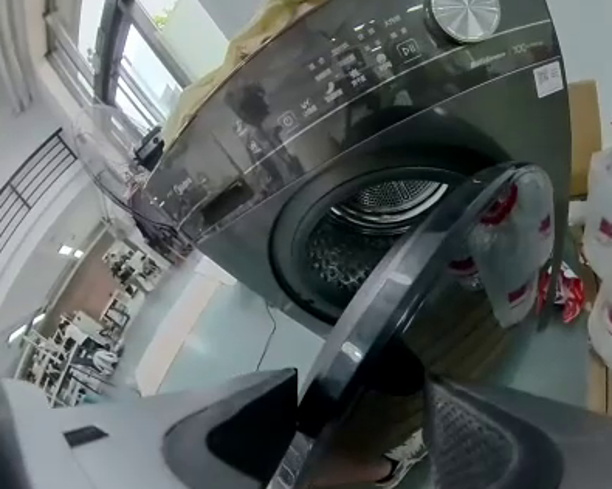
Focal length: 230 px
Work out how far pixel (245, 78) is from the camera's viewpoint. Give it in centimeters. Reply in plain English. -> The z-distance from the camera to pixel (245, 78) is 21.9 centimeters.
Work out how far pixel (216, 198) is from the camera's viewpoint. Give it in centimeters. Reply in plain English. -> The z-distance from the camera to pixel (216, 198) is 33.7 centimeters.
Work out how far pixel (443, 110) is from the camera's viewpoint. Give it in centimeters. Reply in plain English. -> The z-distance from the camera to pixel (443, 110) is 19.3 centimeters.
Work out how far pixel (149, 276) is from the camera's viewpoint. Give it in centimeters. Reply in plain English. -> The z-distance from the camera to pixel (149, 276) is 520.7 centimeters.
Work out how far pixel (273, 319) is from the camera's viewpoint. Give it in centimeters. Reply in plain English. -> The z-distance from the camera to pixel (273, 319) is 135.0 centimeters.
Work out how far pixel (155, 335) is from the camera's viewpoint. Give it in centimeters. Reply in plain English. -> The z-distance from the camera to pixel (155, 335) is 281.4 centimeters.
